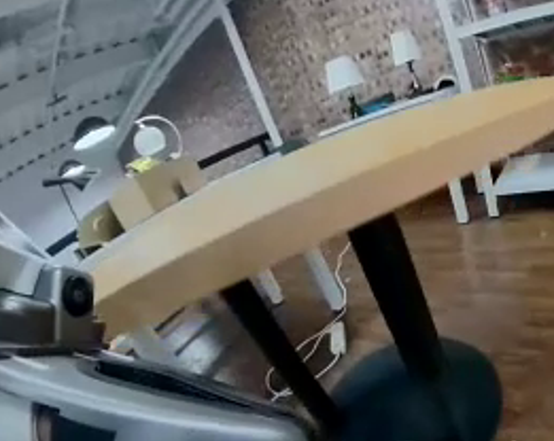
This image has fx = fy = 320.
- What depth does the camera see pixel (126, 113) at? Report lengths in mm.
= 5749
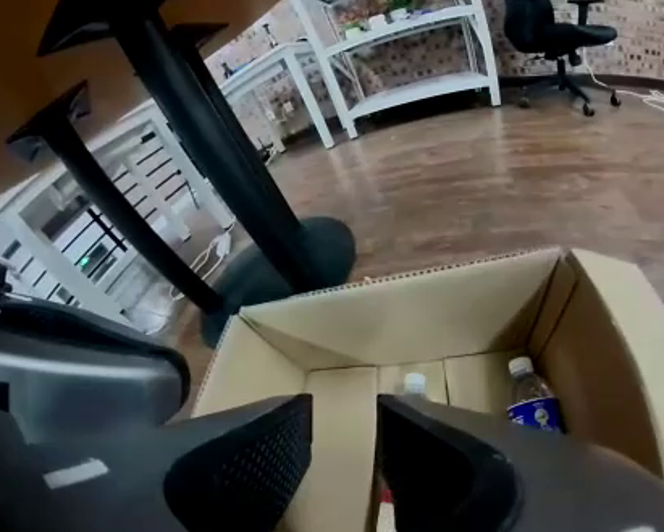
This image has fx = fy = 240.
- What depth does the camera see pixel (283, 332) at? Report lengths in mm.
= 350
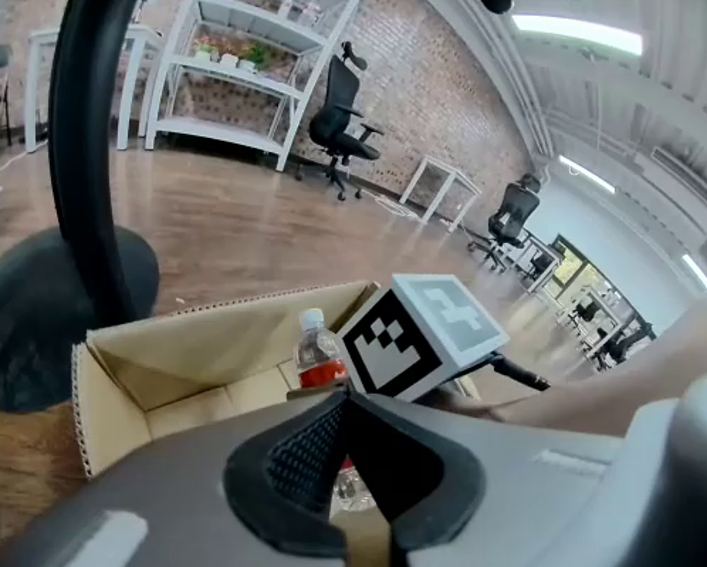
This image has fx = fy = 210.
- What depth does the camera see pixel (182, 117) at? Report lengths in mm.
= 1231
